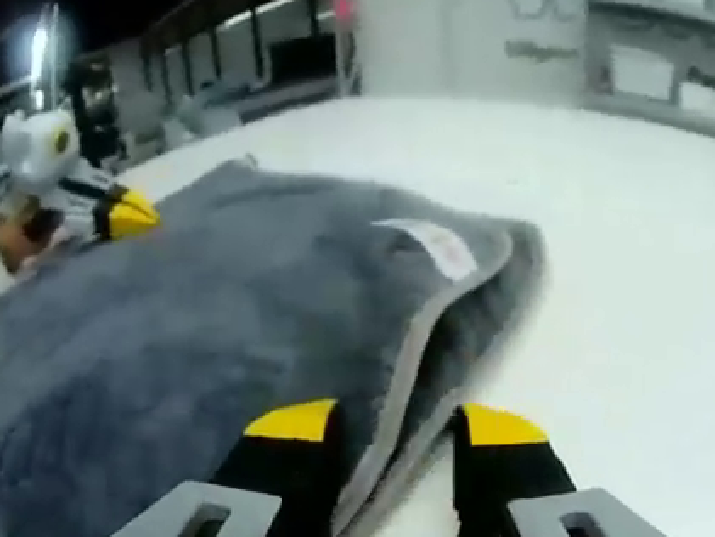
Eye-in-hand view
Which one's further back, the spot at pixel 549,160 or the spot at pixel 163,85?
the spot at pixel 163,85
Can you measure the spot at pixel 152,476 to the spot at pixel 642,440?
18.6cm
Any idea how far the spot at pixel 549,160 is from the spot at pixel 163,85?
609.0cm
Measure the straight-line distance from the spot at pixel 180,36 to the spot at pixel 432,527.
587.2cm
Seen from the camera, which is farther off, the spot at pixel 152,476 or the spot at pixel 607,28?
the spot at pixel 607,28
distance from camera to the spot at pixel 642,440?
9.6cm
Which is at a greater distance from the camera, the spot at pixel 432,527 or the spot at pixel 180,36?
the spot at pixel 180,36
